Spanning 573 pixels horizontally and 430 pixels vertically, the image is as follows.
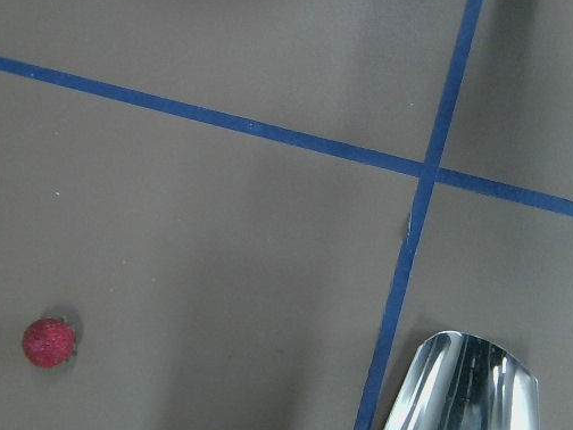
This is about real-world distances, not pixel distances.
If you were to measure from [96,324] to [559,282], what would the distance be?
0.998 feet

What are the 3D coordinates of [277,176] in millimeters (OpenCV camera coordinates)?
(-6, -26, 355)

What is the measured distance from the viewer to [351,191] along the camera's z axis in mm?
350

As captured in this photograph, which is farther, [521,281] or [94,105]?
[94,105]

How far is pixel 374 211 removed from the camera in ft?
1.143

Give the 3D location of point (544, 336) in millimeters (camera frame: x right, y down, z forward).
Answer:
(162, 76, 334)

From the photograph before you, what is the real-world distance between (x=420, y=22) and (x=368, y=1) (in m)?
0.038

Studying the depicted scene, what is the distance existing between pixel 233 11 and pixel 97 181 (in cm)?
15.3

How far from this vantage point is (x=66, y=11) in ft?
1.239

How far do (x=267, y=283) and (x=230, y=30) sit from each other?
0.586 ft

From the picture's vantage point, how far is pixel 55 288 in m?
0.361

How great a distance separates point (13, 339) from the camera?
36.1 centimetres

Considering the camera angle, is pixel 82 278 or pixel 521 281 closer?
pixel 521 281

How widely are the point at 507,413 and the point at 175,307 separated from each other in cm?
21.7

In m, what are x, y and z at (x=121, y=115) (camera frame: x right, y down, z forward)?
(-0.117, -0.070, 0.368)

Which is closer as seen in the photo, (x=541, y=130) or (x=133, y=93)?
(x=541, y=130)

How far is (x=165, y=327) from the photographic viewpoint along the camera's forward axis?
35.3 centimetres

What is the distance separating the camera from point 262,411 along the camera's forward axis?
0.344 meters

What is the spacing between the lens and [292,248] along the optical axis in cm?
35.1

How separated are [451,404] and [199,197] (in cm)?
20.6

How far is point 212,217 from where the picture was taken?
35.7 cm
